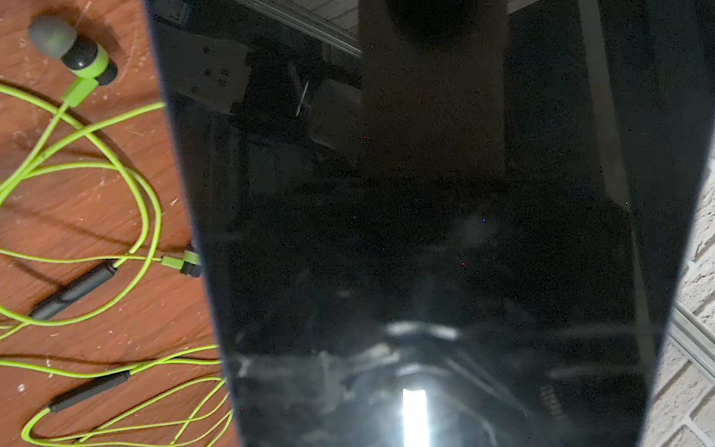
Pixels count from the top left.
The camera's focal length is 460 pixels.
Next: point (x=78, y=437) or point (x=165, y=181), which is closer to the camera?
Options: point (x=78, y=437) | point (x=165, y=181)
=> point (x=165, y=181)
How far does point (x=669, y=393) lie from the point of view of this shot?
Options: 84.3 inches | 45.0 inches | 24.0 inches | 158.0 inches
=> 24.0 inches
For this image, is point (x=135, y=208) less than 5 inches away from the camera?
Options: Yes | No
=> No
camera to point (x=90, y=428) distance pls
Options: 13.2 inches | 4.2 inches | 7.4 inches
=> 13.2 inches
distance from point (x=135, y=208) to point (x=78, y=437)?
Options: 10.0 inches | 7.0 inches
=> 7.0 inches
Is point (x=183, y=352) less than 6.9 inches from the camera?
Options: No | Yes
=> No
